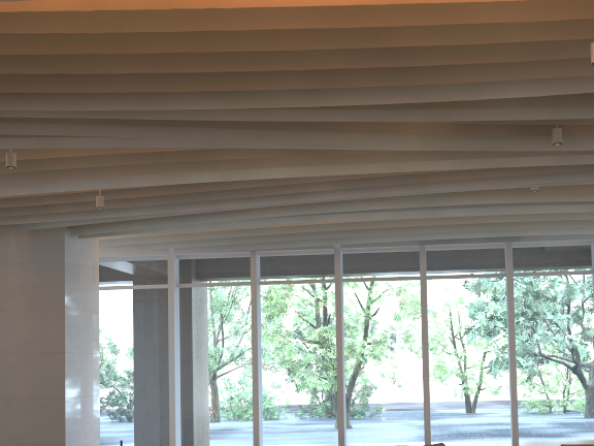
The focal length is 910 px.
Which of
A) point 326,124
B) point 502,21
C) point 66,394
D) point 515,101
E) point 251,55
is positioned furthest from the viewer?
point 66,394

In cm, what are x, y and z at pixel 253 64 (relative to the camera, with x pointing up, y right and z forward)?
(110, -30, 662)

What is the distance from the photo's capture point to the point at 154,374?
49.9 feet

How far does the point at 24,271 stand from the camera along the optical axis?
12996mm

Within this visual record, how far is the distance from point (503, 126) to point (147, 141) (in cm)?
311

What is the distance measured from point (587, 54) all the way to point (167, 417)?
10.6 meters

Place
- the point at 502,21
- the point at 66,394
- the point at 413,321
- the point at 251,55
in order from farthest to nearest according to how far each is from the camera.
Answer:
1. the point at 413,321
2. the point at 66,394
3. the point at 251,55
4. the point at 502,21

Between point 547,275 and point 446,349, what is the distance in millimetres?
2005

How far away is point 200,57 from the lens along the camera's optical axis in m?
6.65

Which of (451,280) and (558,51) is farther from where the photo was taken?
(451,280)

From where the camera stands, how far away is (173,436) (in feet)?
48.5

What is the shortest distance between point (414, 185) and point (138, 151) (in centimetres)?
300

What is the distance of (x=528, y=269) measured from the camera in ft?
47.5

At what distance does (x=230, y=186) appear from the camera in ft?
35.4

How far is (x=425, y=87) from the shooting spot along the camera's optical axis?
22.3ft

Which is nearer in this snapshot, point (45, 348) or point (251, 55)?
point (251, 55)

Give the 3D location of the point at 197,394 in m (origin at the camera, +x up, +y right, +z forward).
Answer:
(-2.83, -1.64, 15.03)

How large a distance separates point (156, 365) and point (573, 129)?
9.15m

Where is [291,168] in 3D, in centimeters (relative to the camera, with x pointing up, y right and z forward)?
(54, -5, 937)

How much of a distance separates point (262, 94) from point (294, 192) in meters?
3.71

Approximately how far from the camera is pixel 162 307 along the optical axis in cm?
1536

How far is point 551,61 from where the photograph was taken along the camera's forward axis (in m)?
6.51
